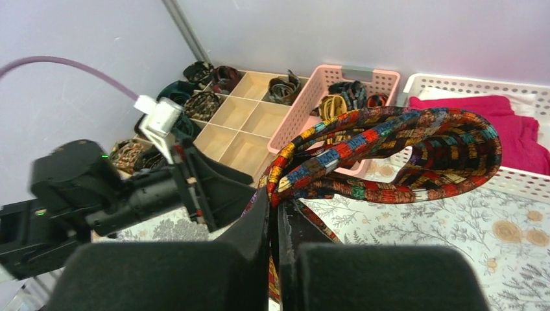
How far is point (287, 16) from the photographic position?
2.181ft

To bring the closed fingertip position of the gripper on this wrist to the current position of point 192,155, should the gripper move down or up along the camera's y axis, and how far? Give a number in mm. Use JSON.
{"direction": "up", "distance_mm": 22}

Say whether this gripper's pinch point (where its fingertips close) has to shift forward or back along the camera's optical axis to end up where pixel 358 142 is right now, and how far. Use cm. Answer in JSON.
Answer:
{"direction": "back", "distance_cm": 2.8}

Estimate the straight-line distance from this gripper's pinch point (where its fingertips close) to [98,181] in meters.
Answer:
0.22

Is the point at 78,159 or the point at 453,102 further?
the point at 453,102

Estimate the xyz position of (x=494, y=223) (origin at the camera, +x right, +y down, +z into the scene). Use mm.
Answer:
(376, 112, 480)

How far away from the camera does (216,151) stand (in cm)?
75.9

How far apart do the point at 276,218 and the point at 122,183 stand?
0.27 meters

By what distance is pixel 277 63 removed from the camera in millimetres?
808

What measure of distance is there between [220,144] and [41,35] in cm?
45.0

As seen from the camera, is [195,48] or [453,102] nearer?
[453,102]

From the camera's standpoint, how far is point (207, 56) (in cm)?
94.1

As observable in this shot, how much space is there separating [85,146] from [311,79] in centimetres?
54.2

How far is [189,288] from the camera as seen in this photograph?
0.099 feet

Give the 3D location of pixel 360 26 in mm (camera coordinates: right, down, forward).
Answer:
(179, -284, 600)

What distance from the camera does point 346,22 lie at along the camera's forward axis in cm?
60.6

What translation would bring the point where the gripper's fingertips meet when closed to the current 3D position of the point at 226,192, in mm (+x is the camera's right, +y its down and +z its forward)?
(-60, 22, 183)

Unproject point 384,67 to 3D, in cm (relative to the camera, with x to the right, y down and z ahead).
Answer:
(25.0, -21.3, 65.2)

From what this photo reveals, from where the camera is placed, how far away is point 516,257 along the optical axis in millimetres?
445

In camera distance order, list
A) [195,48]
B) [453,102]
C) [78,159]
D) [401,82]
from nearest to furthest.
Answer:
[78,159] → [453,102] → [401,82] → [195,48]

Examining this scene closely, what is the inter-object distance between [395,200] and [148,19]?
34.19 inches

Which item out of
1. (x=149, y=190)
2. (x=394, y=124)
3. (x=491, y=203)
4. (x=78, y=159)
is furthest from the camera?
(x=491, y=203)

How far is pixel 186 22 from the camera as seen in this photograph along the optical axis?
85.1 centimetres

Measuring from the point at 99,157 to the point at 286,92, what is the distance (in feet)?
1.86

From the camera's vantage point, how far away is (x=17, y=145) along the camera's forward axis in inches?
23.92

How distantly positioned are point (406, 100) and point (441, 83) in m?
0.09

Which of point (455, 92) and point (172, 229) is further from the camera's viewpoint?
point (172, 229)
